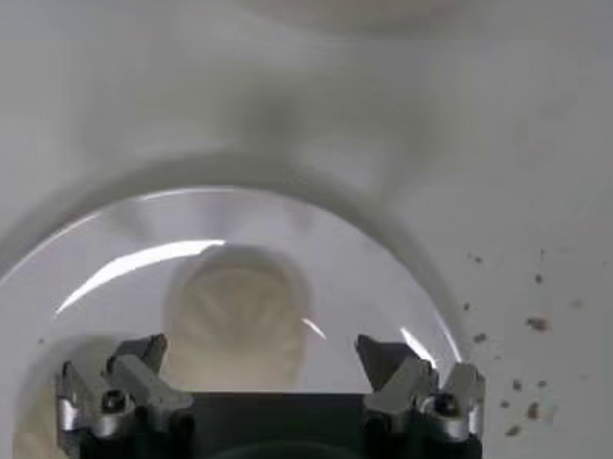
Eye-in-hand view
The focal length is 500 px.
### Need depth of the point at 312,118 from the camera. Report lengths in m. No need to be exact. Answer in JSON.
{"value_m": 0.32}

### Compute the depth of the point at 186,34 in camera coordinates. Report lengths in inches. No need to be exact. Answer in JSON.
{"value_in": 12}

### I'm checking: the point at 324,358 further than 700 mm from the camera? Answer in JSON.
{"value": false}

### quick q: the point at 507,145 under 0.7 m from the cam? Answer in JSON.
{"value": true}

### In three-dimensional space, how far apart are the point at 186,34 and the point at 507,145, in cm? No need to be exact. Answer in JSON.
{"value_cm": 22}

